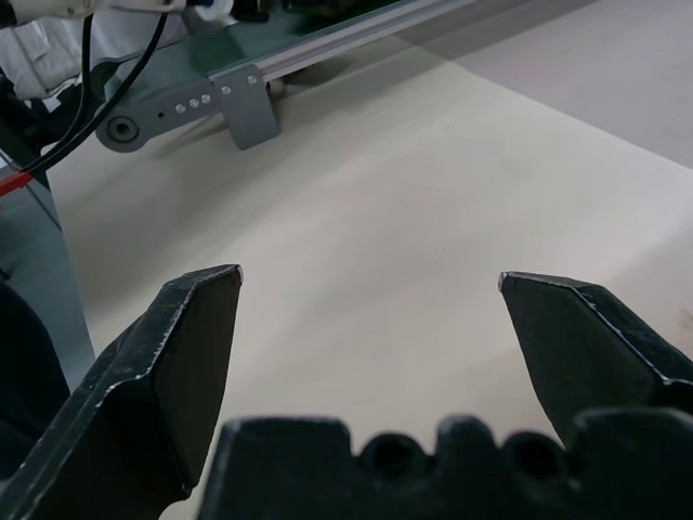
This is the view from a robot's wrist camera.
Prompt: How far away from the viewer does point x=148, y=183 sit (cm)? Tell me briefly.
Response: 36.2 cm, roughly.

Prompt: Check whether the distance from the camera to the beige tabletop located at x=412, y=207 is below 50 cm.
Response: yes

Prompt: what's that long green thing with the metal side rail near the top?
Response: it looks like a conveyor belt.

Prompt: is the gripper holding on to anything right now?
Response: no, its jaws are open and there's nothing between them.

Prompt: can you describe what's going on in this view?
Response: two dark, scuffed gripper jaws are spread apart over a bare, pale surface. part of a green conveyor with a grey metal end bracket crosses the top, with black cables hanging near its left end. there's also a bit of something red at the left edge.

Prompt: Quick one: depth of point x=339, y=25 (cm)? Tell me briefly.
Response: Close to 34.0 cm.

